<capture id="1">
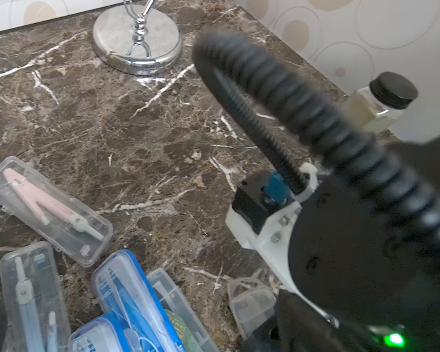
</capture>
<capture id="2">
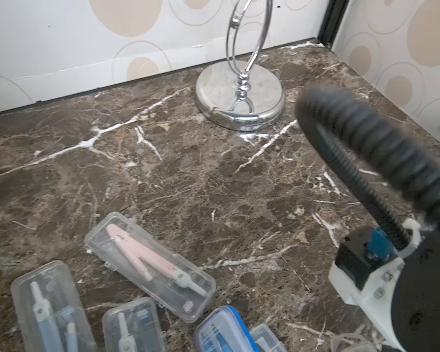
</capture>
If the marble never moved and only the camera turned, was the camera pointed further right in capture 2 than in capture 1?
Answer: no
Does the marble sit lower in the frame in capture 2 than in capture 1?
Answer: yes
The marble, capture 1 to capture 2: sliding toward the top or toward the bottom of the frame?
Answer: toward the bottom
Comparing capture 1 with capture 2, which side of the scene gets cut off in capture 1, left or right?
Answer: left
